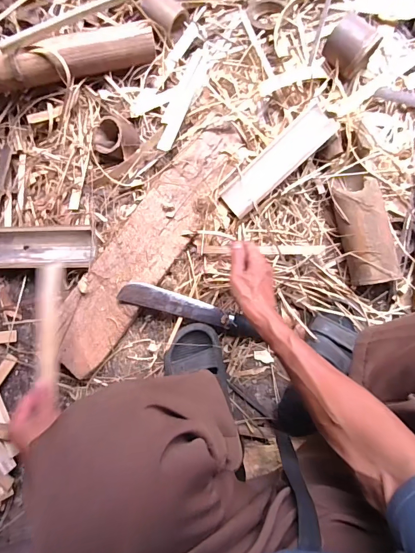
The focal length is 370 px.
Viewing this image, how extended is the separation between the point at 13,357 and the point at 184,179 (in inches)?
19.14

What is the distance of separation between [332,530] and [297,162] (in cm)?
53.6

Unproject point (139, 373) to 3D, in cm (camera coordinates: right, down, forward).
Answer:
(-13.1, 18.8, 71.5)

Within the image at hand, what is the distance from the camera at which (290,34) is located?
719 mm

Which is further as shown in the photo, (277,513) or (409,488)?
(277,513)

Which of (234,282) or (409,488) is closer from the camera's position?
(409,488)

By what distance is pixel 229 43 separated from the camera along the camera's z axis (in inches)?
29.62

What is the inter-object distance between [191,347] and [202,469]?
1.459 ft

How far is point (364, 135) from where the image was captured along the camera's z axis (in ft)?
2.160

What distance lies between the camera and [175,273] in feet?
2.309

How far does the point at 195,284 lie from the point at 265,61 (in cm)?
44.3

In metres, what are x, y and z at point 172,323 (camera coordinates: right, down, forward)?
(-0.066, 0.090, 0.705)

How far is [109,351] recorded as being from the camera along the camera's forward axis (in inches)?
27.61

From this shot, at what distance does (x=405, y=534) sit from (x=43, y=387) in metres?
0.446

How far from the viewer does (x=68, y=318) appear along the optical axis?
684 mm

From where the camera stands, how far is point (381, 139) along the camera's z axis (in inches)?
27.43

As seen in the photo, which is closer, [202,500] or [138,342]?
[202,500]

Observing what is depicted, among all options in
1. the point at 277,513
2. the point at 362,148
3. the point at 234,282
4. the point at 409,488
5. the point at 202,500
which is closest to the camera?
the point at 202,500

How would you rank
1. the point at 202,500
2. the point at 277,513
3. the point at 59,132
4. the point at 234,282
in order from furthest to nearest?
the point at 59,132 → the point at 234,282 → the point at 277,513 → the point at 202,500

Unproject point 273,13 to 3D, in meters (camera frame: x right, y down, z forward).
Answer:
(0.131, -0.527, 0.742)

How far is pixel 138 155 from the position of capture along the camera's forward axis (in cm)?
73.3

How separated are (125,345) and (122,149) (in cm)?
38.2

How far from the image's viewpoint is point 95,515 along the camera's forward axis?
0.199 meters
